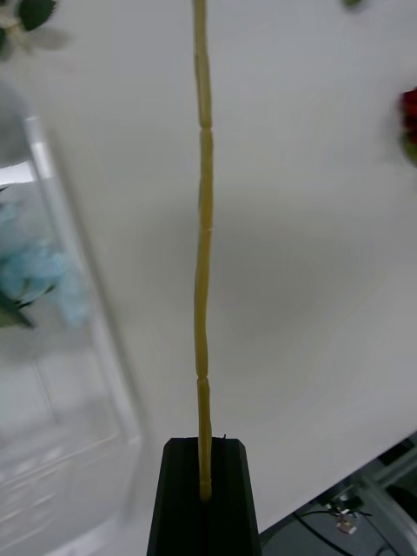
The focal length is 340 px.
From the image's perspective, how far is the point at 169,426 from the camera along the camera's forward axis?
1.209ft

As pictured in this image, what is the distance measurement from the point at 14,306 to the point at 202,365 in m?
0.20

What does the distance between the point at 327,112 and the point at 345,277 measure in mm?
222

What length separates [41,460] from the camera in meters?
0.32

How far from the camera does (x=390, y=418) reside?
1.505 ft

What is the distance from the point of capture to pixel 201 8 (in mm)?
398

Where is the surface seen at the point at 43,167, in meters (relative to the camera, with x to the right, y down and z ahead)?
(-0.148, -0.100, 0.305)

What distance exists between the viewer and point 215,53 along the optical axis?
1.330 feet

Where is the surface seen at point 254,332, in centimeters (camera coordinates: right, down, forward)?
(5.7, 6.4, 40.4)

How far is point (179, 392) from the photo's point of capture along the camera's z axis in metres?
0.37

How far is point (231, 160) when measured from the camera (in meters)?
0.41

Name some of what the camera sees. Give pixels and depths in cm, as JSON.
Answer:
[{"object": "blue flower stem", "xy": [33, 271], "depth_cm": 31.5}]

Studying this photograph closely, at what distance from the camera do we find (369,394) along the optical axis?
450mm

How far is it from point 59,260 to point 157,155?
0.16 m

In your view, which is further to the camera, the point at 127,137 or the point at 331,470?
the point at 331,470

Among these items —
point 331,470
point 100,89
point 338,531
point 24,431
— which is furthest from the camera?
point 338,531

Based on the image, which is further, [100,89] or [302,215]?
[302,215]

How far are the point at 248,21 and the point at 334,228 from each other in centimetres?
28.3
